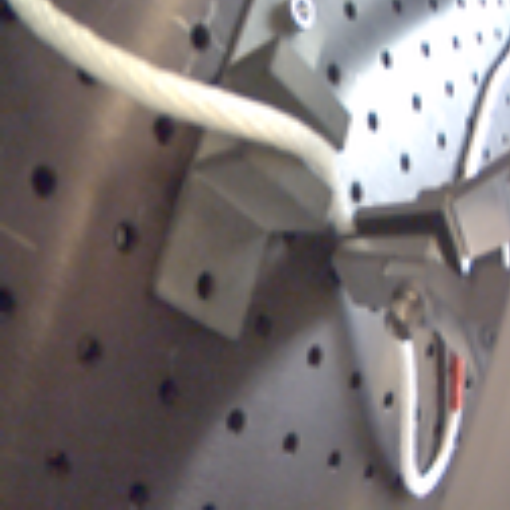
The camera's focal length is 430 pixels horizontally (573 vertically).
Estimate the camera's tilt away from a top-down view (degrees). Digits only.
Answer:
35
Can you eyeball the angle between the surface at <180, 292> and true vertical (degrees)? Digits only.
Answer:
87
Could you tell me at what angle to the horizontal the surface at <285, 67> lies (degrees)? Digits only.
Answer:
1
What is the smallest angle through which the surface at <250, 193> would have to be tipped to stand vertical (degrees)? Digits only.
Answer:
1
